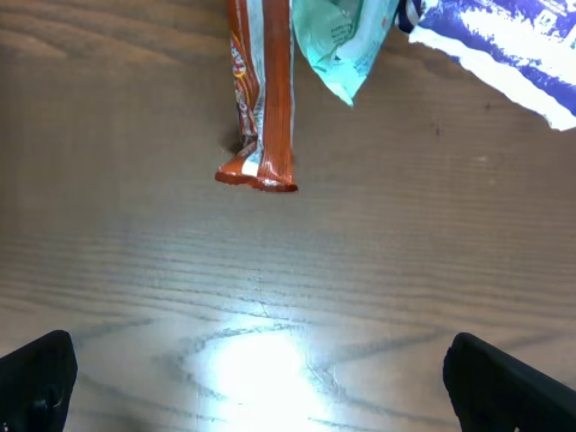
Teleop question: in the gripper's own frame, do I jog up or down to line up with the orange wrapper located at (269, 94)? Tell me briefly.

It's up.

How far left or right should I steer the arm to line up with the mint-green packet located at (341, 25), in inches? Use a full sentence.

The horizontal offset in the image from the tool tip to the mint-green packet located at (341, 25) is 1.9 in right.

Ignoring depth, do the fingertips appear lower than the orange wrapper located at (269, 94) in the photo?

Yes.

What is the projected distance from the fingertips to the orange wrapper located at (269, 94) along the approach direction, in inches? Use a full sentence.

Depth-wise, along the approach, the orange wrapper located at (269, 94) lies in front of the fingers by 6.1 in.

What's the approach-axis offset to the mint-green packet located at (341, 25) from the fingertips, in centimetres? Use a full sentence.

Moving straight along its axis, the tool tip reaches the level of the mint-green packet located at (341, 25) after 17.3 cm.

